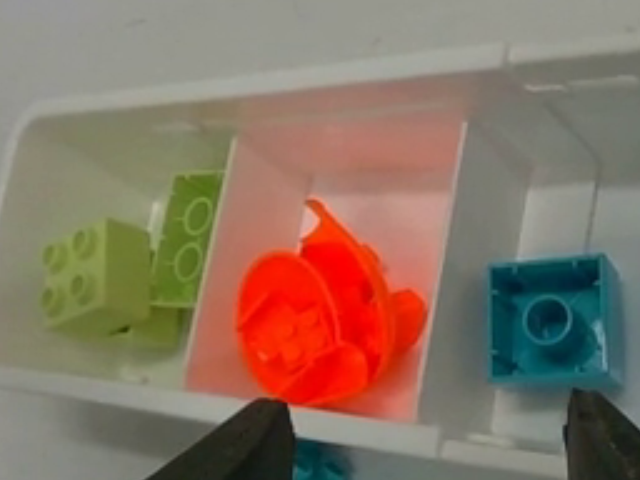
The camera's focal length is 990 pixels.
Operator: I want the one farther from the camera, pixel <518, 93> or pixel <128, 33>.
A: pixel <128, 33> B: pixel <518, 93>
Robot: A
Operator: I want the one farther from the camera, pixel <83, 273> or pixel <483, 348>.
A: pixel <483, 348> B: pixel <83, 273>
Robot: B
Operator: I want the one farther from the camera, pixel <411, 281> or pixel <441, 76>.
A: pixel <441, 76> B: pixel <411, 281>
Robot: B
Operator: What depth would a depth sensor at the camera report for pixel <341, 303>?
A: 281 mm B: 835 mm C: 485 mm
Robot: A
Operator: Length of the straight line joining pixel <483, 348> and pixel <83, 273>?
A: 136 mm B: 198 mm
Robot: A
